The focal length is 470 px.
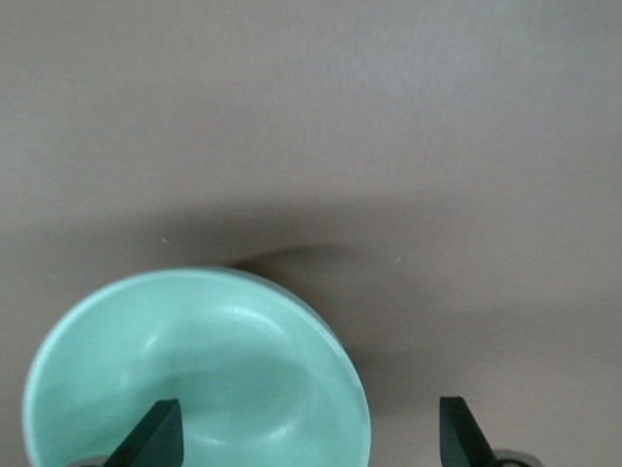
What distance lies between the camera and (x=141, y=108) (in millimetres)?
206

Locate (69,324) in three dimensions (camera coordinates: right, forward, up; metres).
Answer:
(-0.092, 0.184, -0.035)

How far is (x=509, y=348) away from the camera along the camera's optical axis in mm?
214

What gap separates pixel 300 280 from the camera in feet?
0.705

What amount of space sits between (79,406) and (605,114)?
26.3 cm

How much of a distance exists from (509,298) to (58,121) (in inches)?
8.44

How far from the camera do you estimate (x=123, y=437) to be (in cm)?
22.2

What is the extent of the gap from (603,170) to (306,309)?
142 millimetres

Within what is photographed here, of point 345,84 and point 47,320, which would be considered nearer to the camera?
point 345,84

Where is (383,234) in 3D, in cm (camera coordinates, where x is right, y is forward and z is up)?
(3.2, 20.8, 0.0)

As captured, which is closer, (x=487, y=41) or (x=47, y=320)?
(x=487, y=41)

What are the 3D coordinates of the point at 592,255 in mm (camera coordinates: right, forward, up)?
(128, 204, -10)

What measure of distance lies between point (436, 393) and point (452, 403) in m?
0.085

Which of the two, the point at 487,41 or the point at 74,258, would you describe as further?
the point at 74,258

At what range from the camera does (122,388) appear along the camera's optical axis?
0.219 meters

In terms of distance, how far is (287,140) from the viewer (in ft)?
0.670

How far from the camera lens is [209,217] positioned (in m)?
0.212

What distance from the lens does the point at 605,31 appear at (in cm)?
18.7

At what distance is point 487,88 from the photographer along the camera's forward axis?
7.67 inches

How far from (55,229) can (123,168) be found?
0.043 m

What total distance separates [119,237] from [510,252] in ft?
0.578
